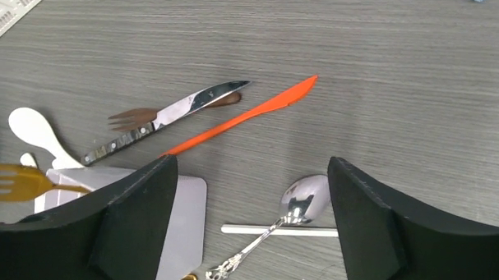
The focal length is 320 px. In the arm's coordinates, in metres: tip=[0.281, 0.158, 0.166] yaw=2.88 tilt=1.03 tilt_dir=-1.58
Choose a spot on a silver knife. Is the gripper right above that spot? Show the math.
Silver knife: at (200, 99)
Where the gripper would land: (317, 160)
Offset right in the image ≈ -0.115 m
Offset up in the image ≈ 0.059 m
Image right, in the arm's axes = (cos(yaw), sin(yaw)) = (cos(2.88), sin(2.88)) = (-0.966, 0.259)
Image up, in the arm's axes = (-sin(yaw), cos(yaw)) = (-0.259, -0.966)
Move = offset right * image right + offset up * image up = -0.115 * (-0.966, 0.259) + 0.059 * (-0.259, -0.966) = (0.096, -0.087) m
New position = tip + move = (0.281, 0.158) + (0.096, -0.087) = (0.377, 0.071) m
Distance to move = sqrt(0.096^2 + (-0.087)^2) = 0.130 m
Lined up (within 0.02 m)? 0.130 >= 0.02, so no
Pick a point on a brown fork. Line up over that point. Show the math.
Brown fork: at (128, 120)
Where the gripper would land: (317, 160)
Offset right in the image ≈ -0.214 m
Offset up in the image ≈ 0.042 m
Image right, in the arm's axes = (cos(yaw), sin(yaw)) = (cos(2.88), sin(2.88)) = (-0.966, 0.259)
Image up, in the arm's axes = (-sin(yaw), cos(yaw)) = (-0.259, -0.966)
Move = offset right * image right + offset up * image up = -0.214 * (-0.966, 0.259) + 0.042 * (-0.259, -0.966) = (0.196, -0.096) m
New position = tip + move = (0.281, 0.158) + (0.196, -0.096) = (0.477, 0.062) m
Distance to move = sqrt(0.196^2 + (-0.096)^2) = 0.218 m
Already lined up (within 0.02 m)? 0.218 >= 0.02, so no
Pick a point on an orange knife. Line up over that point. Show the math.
Orange knife: at (289, 97)
Where the gripper would land: (317, 160)
Offset right in the image ≈ -0.025 m
Offset up in the image ≈ 0.059 m
Image right, in the arm's axes = (cos(yaw), sin(yaw)) = (cos(2.88), sin(2.88)) = (-0.966, 0.259)
Image up, in the arm's axes = (-sin(yaw), cos(yaw)) = (-0.259, -0.966)
Move = offset right * image right + offset up * image up = -0.025 * (-0.966, 0.259) + 0.059 * (-0.259, -0.966) = (0.009, -0.063) m
New position = tip + move = (0.281, 0.158) + (0.009, -0.063) = (0.290, 0.095) m
Distance to move = sqrt(0.009^2 + (-0.063)^2) = 0.064 m
Already lined up (within 0.02 m)? 0.064 >= 0.02, so no
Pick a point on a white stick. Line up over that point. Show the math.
White stick: at (228, 228)
Where the gripper would land: (317, 160)
Offset right in the image ≈ -0.086 m
Offset up in the image ≈ -0.066 m
Image right, in the arm's axes = (cos(yaw), sin(yaw)) = (cos(2.88), sin(2.88)) = (-0.966, 0.259)
Image up, in the arm's axes = (-sin(yaw), cos(yaw)) = (-0.259, -0.966)
Move = offset right * image right + offset up * image up = -0.086 * (-0.966, 0.259) + (-0.066) * (-0.259, -0.966) = (0.100, 0.041) m
New position = tip + move = (0.281, 0.158) + (0.100, 0.041) = (0.381, 0.199) m
Distance to move = sqrt(0.100^2 + 0.041^2) = 0.108 m
Already lined up (within 0.02 m)? 0.108 >= 0.02, so no
